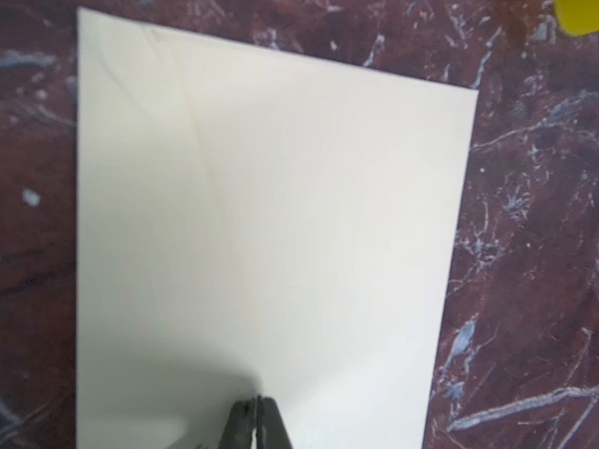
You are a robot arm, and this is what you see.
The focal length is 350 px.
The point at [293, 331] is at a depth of 100 millimeters.
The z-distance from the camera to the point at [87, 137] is 68 millimeters.
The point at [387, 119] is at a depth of 103 millimeters.
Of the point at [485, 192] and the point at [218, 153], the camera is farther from the point at [485, 192].
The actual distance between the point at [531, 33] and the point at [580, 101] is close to 35 millimeters.
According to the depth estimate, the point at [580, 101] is 142 millimeters from the camera.
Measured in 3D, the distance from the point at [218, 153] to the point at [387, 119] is 50 millimeters.
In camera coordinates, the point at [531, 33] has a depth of 124 millimeters.
